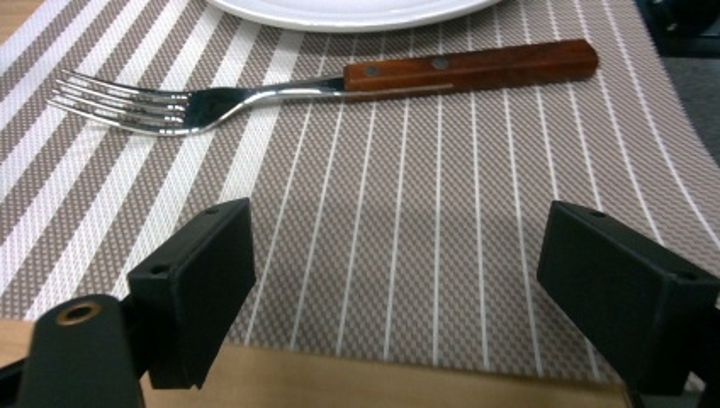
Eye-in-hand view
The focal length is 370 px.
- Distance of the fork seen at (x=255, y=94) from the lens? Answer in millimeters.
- Depth: 147 millimeters.
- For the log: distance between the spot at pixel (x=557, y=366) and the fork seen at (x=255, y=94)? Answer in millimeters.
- Estimated: 136 millimeters.
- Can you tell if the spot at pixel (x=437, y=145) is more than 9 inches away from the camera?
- Nope.
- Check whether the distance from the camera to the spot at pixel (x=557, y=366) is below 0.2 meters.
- Yep.
